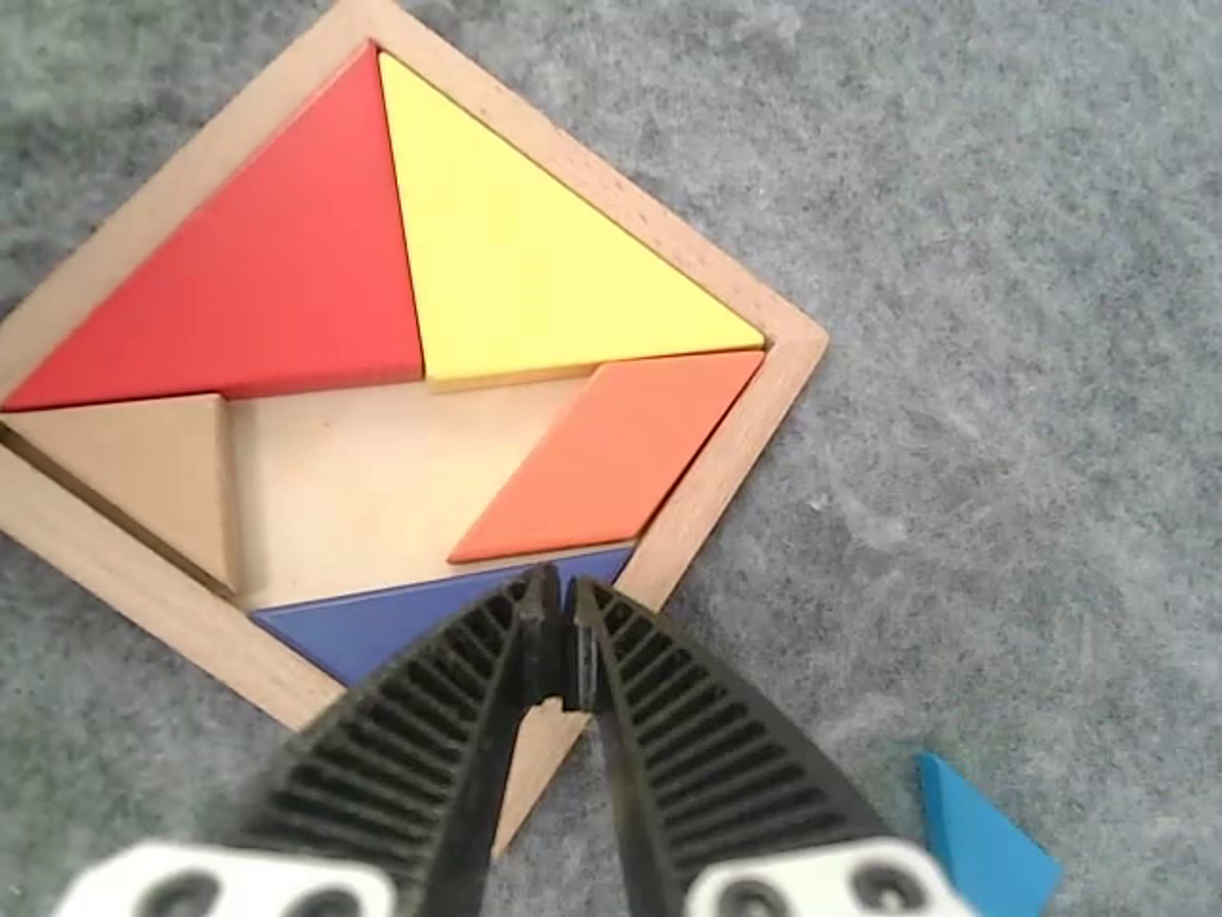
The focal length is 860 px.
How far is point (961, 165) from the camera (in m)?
0.21
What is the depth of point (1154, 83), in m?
0.23
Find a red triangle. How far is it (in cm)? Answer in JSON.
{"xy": [251, 268], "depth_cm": 15.7}
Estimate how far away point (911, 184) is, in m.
0.21
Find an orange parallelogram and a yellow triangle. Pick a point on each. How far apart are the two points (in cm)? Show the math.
Orange parallelogram: at (602, 457), depth ≈ 16.5 cm
Yellow triangle: at (518, 251), depth ≈ 17.0 cm
Offset in the image plane ≈ 4.4 cm
Depth offset = 17.0 - 16.5 = 0.5 cm
Total distance = √(offset in the image plane² + depth offset²) = √(4.4² + 0.5²) = 4.4 cm
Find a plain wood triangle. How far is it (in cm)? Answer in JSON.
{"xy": [144, 469], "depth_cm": 14.6}
